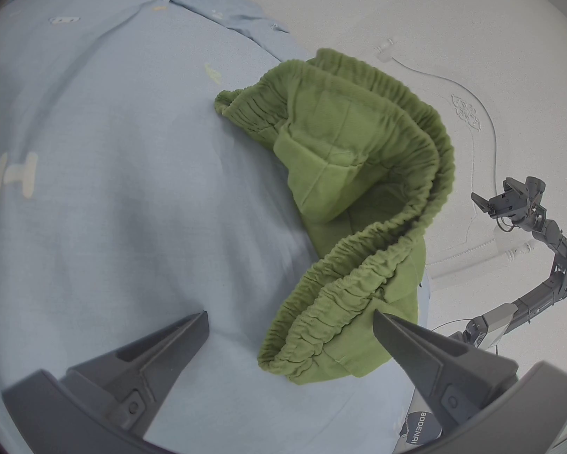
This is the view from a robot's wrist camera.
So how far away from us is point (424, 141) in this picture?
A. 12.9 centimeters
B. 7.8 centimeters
B. 7.8 centimeters
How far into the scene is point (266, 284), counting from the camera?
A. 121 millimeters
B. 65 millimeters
A. 121 millimeters
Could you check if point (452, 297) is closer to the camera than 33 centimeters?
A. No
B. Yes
A. No
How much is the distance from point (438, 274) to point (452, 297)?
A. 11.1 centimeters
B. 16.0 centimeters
B. 16.0 centimeters
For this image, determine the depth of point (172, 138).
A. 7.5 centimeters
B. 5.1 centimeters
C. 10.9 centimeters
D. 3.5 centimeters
C. 10.9 centimeters
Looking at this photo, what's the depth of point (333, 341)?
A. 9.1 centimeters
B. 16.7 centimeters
A. 9.1 centimeters
